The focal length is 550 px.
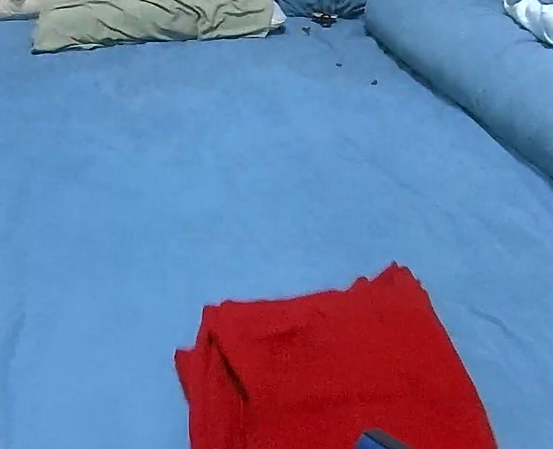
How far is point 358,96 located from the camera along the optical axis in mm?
1011

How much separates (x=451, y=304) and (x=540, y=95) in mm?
451

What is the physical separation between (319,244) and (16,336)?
32.2cm

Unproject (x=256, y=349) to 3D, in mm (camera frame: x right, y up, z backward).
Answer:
(-15, -95, -414)

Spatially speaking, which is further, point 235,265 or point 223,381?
point 235,265

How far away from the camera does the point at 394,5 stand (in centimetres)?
124.9

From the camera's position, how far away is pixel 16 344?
425mm

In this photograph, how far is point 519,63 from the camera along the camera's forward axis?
0.836 metres

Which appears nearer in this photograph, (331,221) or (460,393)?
(460,393)

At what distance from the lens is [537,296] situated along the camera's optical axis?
0.543 metres

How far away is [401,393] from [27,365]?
0.297m

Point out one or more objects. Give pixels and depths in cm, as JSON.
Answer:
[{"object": "wrinkled sage-green pillow", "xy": [154, 17], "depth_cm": 129.5}, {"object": "folded red knit garment", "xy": [330, 411], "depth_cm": 36.7}, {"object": "blue bed sheet", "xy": [71, 213], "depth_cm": 61.4}]

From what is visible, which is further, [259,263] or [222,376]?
[259,263]

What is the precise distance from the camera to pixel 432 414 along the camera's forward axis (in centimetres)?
36.4

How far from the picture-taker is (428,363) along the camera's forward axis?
40.4cm

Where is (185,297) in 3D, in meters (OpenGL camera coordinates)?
(-0.083, -0.067, -0.498)

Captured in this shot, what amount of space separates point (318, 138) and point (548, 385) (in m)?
0.512

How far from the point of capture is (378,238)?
0.610 meters
